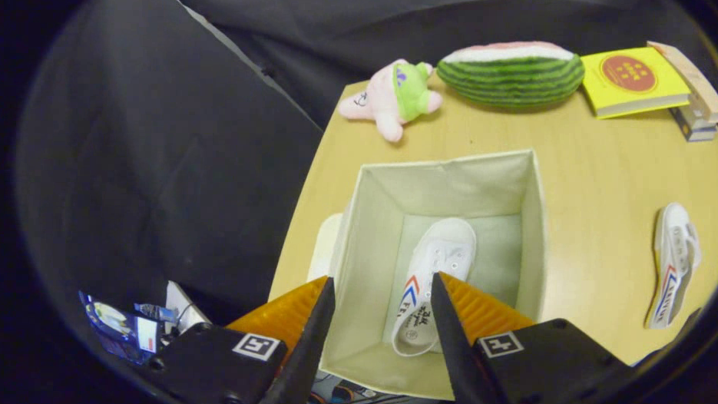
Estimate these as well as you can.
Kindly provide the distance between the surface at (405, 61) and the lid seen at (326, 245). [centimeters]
Roughly 56.1 centimeters.
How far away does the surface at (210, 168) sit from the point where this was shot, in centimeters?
It's roughly 69.4 centimeters from the lens.
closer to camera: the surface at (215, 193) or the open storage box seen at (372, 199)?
The open storage box seen at (372, 199) is nearer.
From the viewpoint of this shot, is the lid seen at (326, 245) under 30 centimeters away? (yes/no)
No.
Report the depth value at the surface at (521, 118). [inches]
Depth: 14.8 inches.
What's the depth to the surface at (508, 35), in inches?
Approximately 15.5 inches.
